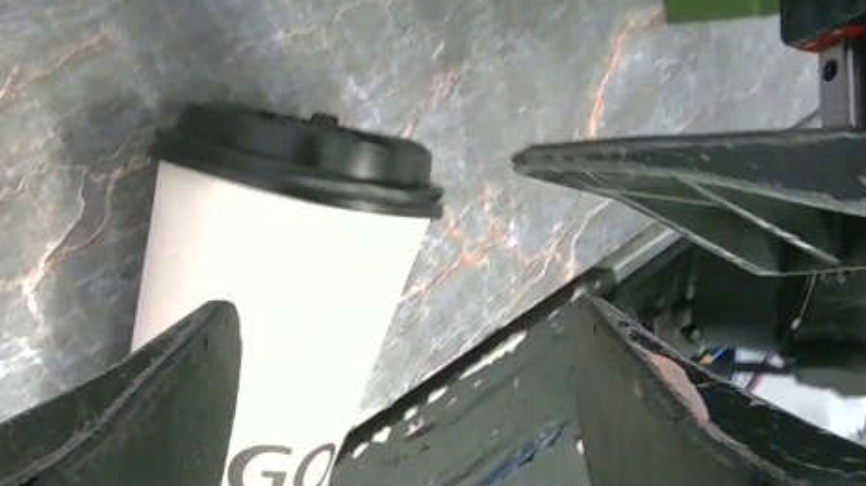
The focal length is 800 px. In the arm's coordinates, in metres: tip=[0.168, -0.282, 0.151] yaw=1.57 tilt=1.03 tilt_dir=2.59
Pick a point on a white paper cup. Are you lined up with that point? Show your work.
White paper cup: pixel (293, 197)
Where the gripper would land, going straight down: (178, 271)
Offset right in the picture: about 0.018 m
Offset up in the picture: about 0.021 m
Picture right, in the arm's axes = (cos(yaw), sin(yaw)) = (cos(1.57), sin(1.57)) = (0.001, 1.000)
Picture up, in the arm's axes = (-sin(yaw), cos(yaw)) = (-1.000, 0.001)
Move = offset right * picture right + offset up * picture up = 0.018 * (0.001, 1.000) + 0.021 * (-1.000, 0.001) = (-0.021, 0.018) m
New position = tip + move = (0.168, -0.282) + (-0.021, 0.018) = (0.147, -0.264) m
Distance to move = sqrt((-0.021)^2 + 0.018^2) = 0.028 m
Lined up (within 0.02 m)? 0.028 >= 0.02, so no
